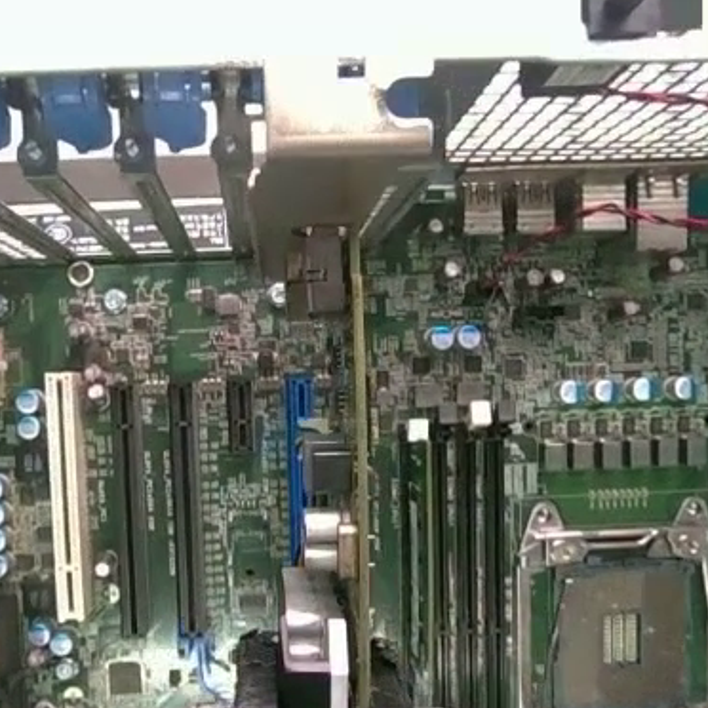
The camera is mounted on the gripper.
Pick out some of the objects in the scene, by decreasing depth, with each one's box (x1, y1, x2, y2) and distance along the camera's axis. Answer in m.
1. black memory slot: [428, 424, 455, 706], 0.269 m
2. black memory slot: [167, 383, 209, 636], 0.267 m
3. black memory slot: [110, 384, 150, 638], 0.266 m
4. blue expansion slot: [284, 373, 314, 563], 0.260 m
5. white PCI slot: [44, 371, 91, 622], 0.253 m
6. blue plastic latch: [141, 70, 207, 152], 0.144 m
7. blue plastic latch: [38, 74, 112, 154], 0.142 m

